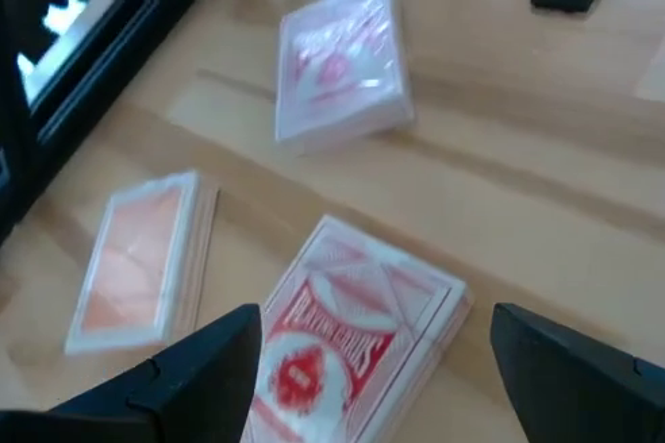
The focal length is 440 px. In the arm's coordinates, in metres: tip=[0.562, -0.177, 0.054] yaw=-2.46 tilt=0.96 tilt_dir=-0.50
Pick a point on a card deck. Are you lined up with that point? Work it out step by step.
Card deck: at (348, 343)
Going straight down, the gripper lands at: (449, 370)
Gap right in the picture ≈ -0.030 m
Gap up in the picture ≈ 0.009 m
Picture right, in the arm's axes = (cos(yaw), sin(yaw)) = (cos(-2.46), sin(-2.46)) = (-0.777, -0.630)
Picture up, in the arm's axes = (-sin(yaw), cos(yaw)) = (0.630, -0.777)
Move = gap right × picture right + gap up × picture up = -0.030 × (-0.777, -0.630) + 0.009 × (0.630, -0.777) = (0.029, 0.012) m
Goal = tip + move = (0.562, -0.177) + (0.029, 0.012) = (0.591, -0.165) m
Distance to move = √(0.029² + 0.012²) = 0.031 m
Lined up (within 0.02 m)? 0.031 ≥ 0.02, so no
